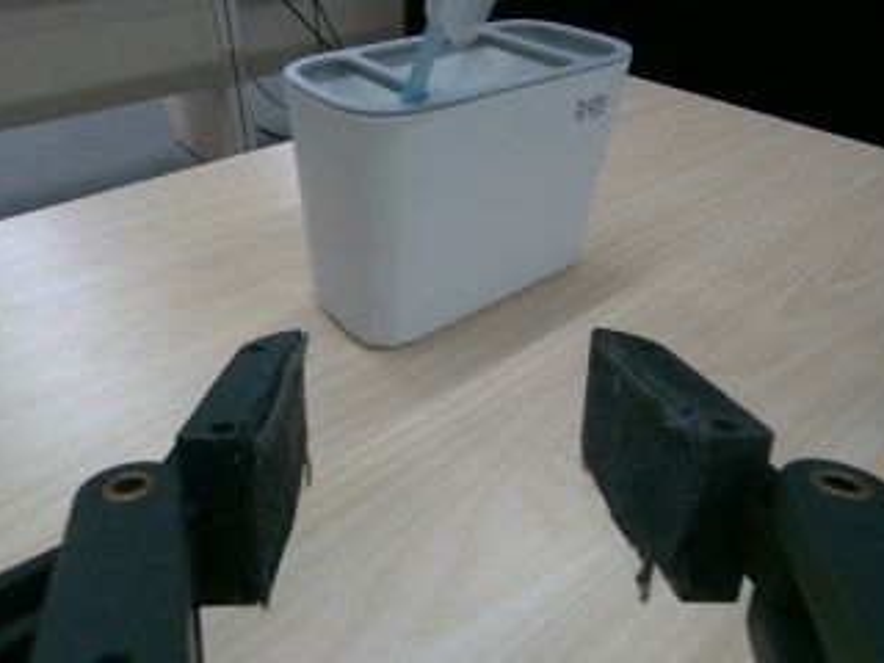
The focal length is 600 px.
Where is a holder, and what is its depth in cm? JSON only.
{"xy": [454, 172], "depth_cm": 22.9}
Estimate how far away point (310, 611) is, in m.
0.184
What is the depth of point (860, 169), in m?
0.437
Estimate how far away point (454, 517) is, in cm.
21.0
